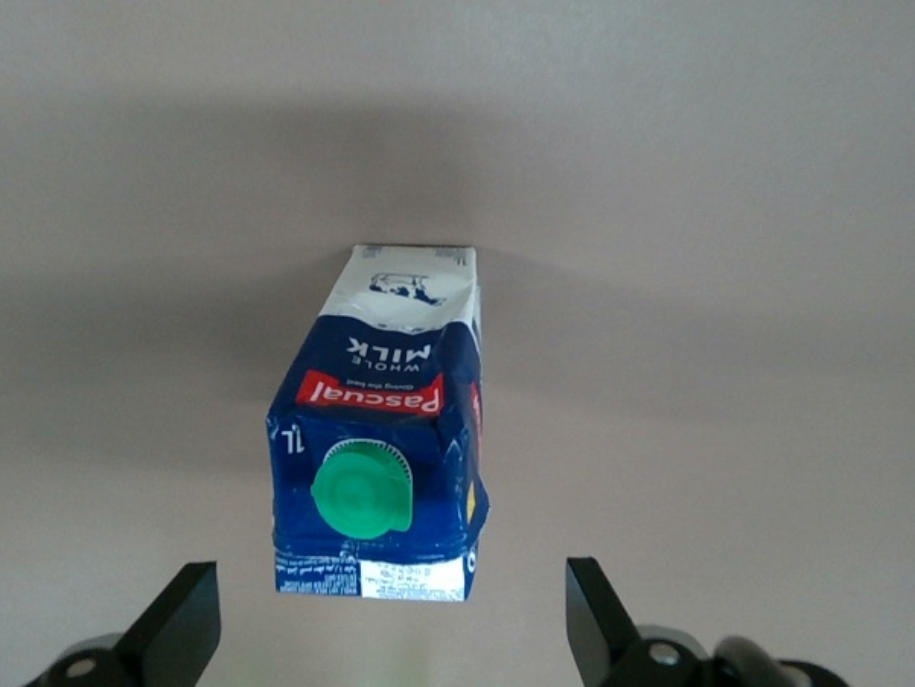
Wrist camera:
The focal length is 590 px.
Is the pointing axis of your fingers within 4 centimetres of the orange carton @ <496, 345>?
I don't see any orange carton in this image.
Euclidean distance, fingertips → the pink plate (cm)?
I don't see the pink plate anywhere in the frame.
